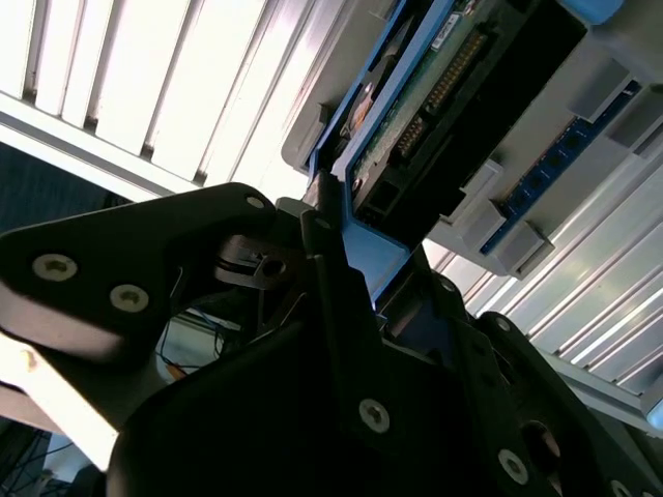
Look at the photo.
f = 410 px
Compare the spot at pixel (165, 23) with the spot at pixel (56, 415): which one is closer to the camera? The spot at pixel (56, 415).
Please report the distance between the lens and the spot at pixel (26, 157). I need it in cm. Approx. 116.5 cm.
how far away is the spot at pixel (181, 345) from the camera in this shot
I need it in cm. Approx. 134.5 cm.
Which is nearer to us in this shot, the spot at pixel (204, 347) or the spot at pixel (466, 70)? The spot at pixel (466, 70).
